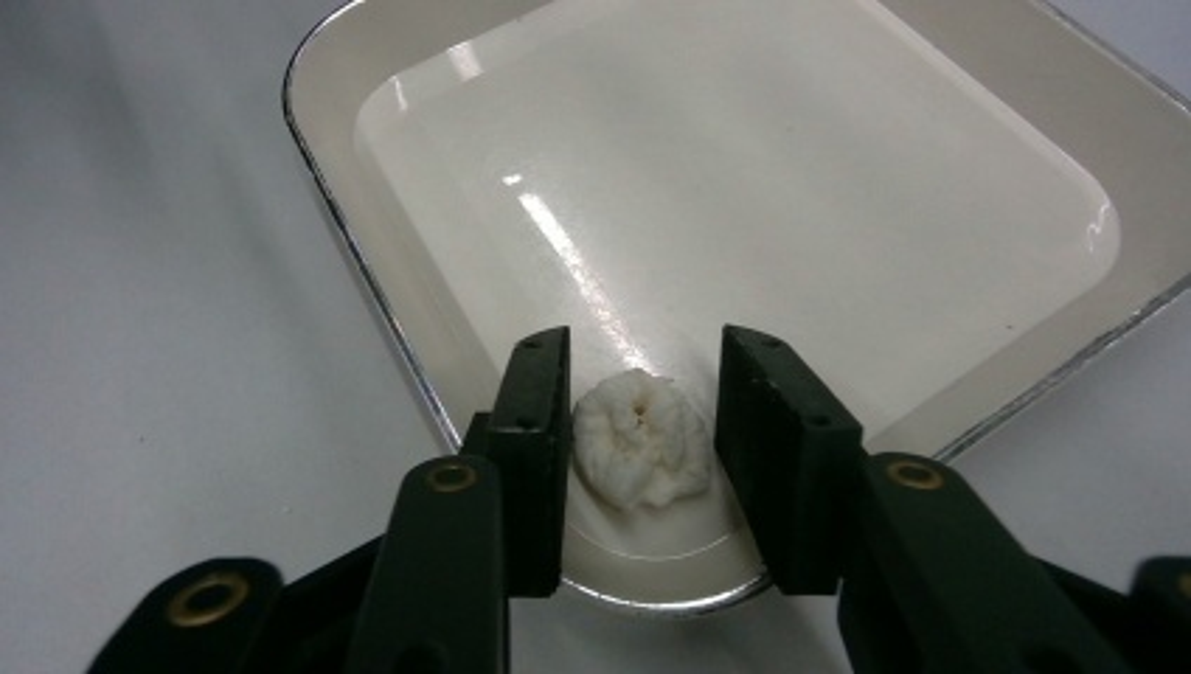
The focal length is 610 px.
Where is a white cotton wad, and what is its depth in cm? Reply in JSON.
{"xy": [641, 445], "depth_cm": 9.1}
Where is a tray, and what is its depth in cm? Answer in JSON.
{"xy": [869, 181], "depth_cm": 13.2}
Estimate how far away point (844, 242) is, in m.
0.126
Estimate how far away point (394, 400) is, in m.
0.119
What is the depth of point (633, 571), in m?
0.098
